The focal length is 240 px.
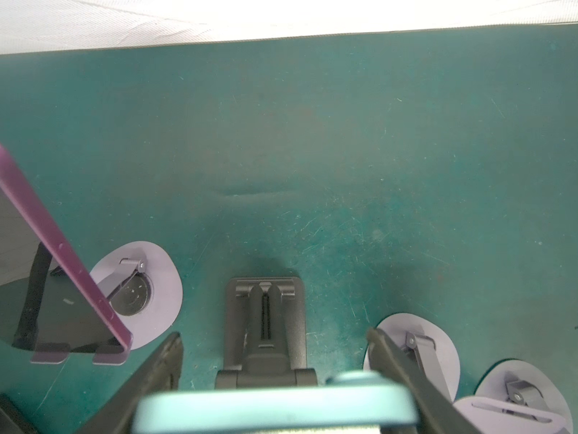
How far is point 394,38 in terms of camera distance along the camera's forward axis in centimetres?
28.3

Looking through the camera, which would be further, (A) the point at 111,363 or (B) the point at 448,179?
(B) the point at 448,179

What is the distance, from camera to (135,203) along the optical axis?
0.224 m

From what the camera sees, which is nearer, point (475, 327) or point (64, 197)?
point (64, 197)

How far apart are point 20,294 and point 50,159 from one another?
186 millimetres

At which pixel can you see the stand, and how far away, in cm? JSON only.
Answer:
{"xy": [265, 326], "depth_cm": 15.3}

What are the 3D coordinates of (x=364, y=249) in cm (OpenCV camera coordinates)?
(7.1, 2.9, 24.0)

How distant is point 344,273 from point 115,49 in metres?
0.329

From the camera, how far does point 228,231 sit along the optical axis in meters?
0.229

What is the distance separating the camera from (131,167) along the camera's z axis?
0.229 meters

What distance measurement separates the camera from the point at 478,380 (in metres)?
0.231

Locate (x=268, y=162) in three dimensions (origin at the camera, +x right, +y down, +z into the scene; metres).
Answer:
(-0.021, -0.052, 0.244)

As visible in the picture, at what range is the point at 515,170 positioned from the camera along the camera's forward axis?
0.884 feet

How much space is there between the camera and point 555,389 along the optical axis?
0.235m

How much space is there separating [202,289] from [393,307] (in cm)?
17.5

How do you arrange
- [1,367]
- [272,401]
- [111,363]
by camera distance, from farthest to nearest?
[1,367]
[111,363]
[272,401]

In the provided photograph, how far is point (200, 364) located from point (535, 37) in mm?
491

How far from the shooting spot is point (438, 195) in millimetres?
256

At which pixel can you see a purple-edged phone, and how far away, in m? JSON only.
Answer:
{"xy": [23, 225], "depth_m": 0.076}
